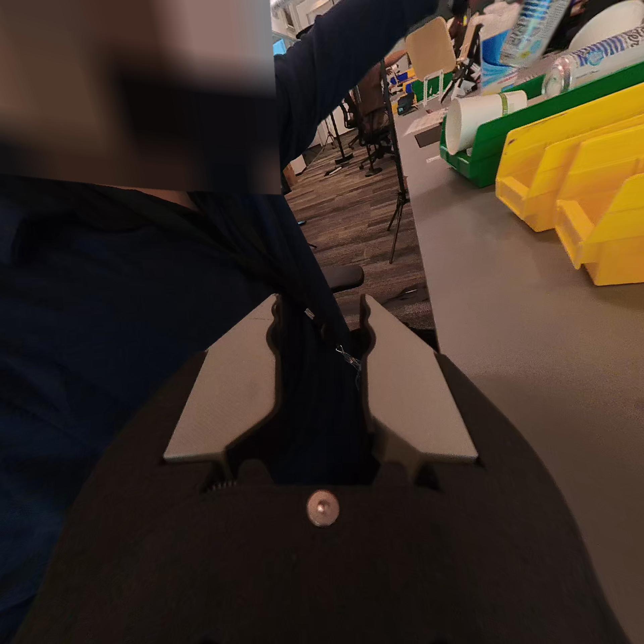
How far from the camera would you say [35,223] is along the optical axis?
0.646 ft

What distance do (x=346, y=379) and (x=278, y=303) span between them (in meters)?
0.227

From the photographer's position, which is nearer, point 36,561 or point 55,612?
point 55,612

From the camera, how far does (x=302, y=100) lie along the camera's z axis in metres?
0.412

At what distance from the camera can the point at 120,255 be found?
22.6cm

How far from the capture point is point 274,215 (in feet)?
1.046

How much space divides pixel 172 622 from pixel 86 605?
1.3 cm

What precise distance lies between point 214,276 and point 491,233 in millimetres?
366

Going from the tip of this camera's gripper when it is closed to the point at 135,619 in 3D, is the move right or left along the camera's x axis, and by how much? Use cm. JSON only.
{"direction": "left", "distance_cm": 2.6}

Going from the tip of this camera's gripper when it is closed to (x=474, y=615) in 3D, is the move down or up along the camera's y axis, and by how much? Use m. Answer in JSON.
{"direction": "down", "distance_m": 0.056}

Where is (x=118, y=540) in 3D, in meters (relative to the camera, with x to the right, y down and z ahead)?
(-0.036, 0.039, 0.048)

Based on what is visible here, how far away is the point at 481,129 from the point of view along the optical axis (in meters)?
0.424

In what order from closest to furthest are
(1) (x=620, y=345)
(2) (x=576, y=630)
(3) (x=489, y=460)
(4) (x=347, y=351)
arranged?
(2) (x=576, y=630)
(3) (x=489, y=460)
(1) (x=620, y=345)
(4) (x=347, y=351)

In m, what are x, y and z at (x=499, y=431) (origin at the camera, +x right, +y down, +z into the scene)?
(0.045, 0.028, 0.068)

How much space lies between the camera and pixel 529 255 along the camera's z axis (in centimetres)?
31.4

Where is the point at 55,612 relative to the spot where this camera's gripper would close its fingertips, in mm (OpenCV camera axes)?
(-40, 58, -112)

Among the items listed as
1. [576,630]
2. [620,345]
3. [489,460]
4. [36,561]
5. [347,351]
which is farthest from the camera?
[347,351]

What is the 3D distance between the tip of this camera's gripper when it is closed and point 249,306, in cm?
14.8

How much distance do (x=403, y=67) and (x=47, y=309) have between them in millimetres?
6613

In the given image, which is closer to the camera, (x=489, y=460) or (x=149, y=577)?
(x=149, y=577)

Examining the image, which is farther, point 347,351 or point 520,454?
point 347,351

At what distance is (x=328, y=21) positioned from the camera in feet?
1.308

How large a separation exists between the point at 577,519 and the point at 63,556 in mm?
219

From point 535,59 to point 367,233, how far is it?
1.982 m

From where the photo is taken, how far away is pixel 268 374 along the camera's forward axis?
0.274 ft

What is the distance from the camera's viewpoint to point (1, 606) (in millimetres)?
151

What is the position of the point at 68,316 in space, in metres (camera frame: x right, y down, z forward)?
(-0.178, -0.004, 0.191)
